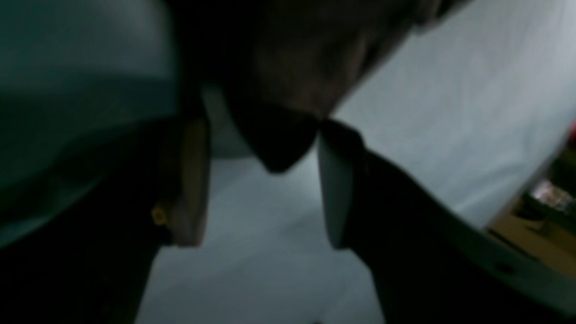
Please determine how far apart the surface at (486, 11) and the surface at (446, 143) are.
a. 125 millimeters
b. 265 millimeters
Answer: a
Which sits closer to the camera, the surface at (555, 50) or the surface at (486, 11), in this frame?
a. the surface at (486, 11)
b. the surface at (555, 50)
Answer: a
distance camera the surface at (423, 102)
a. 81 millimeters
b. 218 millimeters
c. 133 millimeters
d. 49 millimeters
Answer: b
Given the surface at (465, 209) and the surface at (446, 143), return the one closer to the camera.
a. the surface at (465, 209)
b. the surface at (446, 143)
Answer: b
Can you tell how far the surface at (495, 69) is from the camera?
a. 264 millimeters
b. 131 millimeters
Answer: a
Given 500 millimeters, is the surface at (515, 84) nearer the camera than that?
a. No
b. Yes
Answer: b
